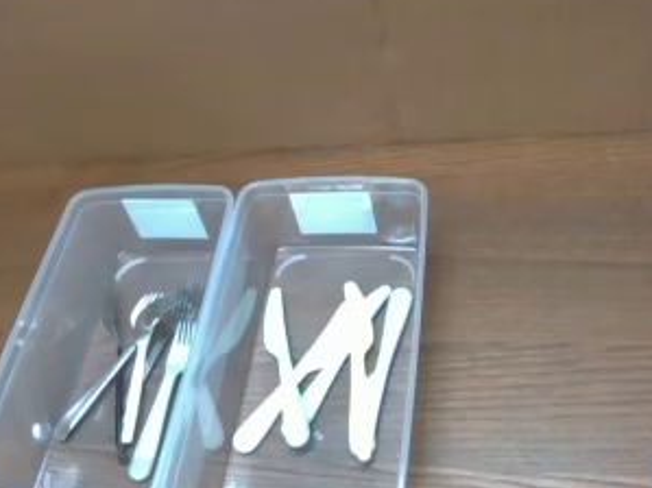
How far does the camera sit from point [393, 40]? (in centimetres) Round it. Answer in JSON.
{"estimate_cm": 71}
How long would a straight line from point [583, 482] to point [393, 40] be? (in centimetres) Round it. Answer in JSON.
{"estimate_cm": 44}
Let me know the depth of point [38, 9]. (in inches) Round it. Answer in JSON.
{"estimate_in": 28}
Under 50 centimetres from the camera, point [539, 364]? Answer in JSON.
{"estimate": false}
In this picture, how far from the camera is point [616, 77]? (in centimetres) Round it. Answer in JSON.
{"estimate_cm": 71}
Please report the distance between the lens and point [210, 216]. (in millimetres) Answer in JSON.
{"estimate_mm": 746}
